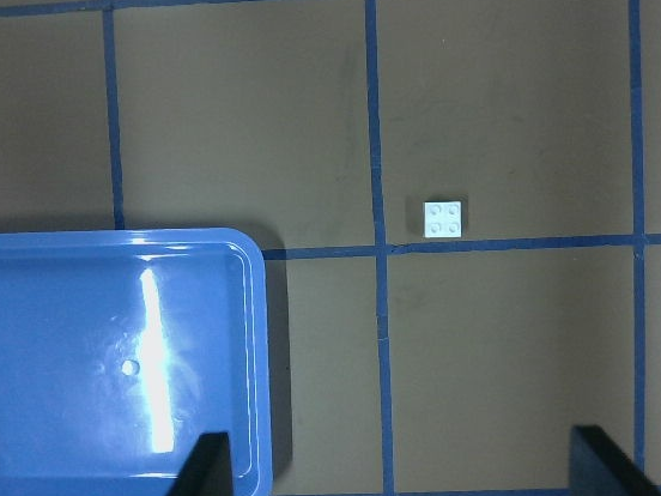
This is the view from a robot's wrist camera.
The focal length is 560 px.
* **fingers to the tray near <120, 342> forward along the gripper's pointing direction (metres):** 0.364
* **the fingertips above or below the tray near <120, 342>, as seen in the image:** below
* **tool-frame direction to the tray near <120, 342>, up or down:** down
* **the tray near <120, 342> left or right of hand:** left
